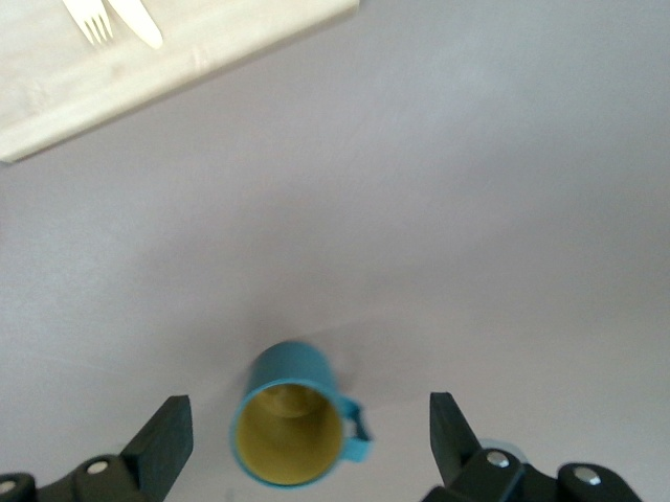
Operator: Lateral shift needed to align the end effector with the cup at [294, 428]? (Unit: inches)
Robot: Should be 1.0 inches to the left.
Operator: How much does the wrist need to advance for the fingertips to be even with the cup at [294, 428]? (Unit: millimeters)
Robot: 170 millimeters along the approach axis.
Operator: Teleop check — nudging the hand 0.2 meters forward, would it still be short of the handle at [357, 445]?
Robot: no
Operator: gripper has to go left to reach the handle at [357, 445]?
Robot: no
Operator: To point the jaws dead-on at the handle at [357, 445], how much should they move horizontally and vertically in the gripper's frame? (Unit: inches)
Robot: The gripper should go 1.0 inches to the right and 3.6 inches down.
